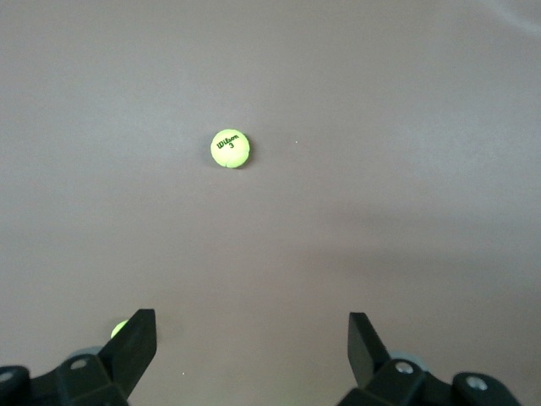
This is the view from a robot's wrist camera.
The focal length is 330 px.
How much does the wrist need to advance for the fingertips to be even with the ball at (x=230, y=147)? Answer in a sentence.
In the pointing direction, the distance still to close between the jaws and the ball at (x=230, y=147) is 409 millimetres.
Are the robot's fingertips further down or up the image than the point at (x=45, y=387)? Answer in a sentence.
In the image, the robot's fingertips appear further up.
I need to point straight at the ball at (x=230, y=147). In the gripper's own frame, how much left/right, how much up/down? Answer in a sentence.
The alignment correction needed for the ball at (x=230, y=147) in the tool frame is 64 millimetres to the left and 128 millimetres up.
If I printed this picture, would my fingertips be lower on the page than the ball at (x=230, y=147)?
Yes.
